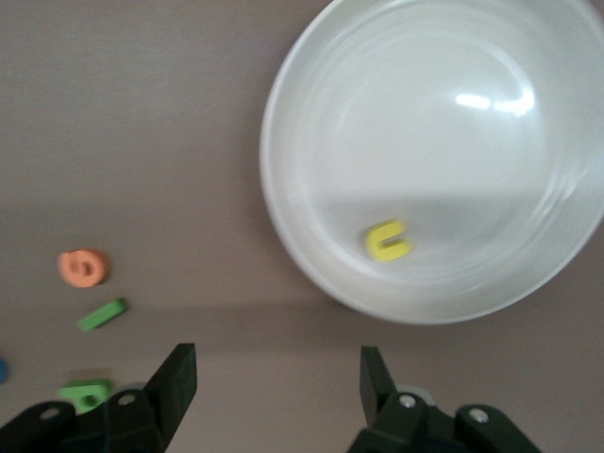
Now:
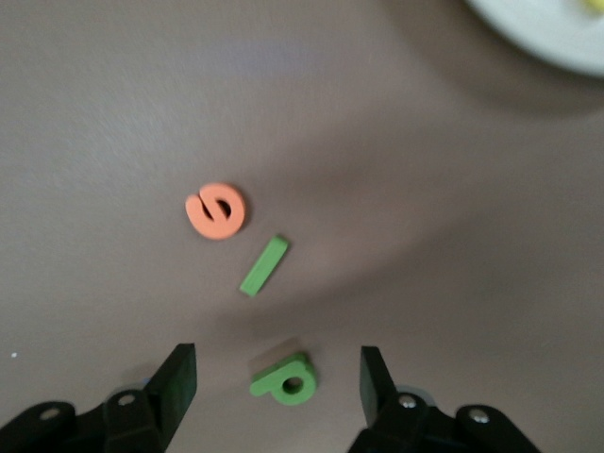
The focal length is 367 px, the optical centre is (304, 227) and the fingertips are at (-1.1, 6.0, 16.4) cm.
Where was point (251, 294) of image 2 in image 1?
[82, 331]
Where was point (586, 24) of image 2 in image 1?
[365, 262]
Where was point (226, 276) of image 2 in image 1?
[70, 313]
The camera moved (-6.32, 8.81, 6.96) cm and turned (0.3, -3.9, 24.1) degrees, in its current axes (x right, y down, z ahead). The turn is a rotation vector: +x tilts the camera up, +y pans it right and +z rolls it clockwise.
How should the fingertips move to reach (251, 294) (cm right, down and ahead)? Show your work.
Match in image 1: (82, 331)
Lens distortion: small
Corrected for the turn = (82, 331) rotated by (-0.3, 3.9, -24.1) degrees = (173, 404)
Parallax in y = 404 − 294 = 110 px
Pixels from centre = 404 − 227 = 177 px
Depth = (focal length × move down − pixels from centre × move ahead) / parallax = (367 × 8.81 − 177 × 6.96) / 110 = (3233.27 − 1231.92) / 110 = 2001.35 / 110 = 18.2 cm
Right of the camera = (x − centre x) × depth / focal length = (251 − 304) × 18.2 / 367 = -2.6 cm
Down from the camera = (y − centre y) × depth / focal length = (294 − 227) × 18.2 / 367 = 3.3 cm
Offset = (right, down, depth) − fingertips = (-2.6, 3.3, 18.2) − (-1.1, 6.0, 16.4) = (-1.5, -2.7, 1.8) cm
Between the fingers? no
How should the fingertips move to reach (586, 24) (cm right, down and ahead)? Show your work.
Match in image 1: (365, 262)
Lens distortion: small
Corrected for the turn = (365, 262) rotated by (-0.3, 3.9, -24.1) degrees = (400, 231)
Parallax in y = 231 − 24 = 207 px
Pixels from centre = 231 − 227 = 4 px
Depth = (focal length × move down − pixels from centre × move ahead) / parallax = (367 × 8.81 − 4 × 6.96) / 207 = (3233.27 − 27.84) / 207 = 3205.43 / 207 = 15.5 cm
Right of the camera ≈ 12.0 cm
Down from the camera ≈ -8.7 cm
Offset = (right, down, depth) − fingertips = (12.0, -8.7, 15.5) − (-1.1, 6.0, 16.4) = (13.1, -14.7, -0.9) cm
Between the fingers? no
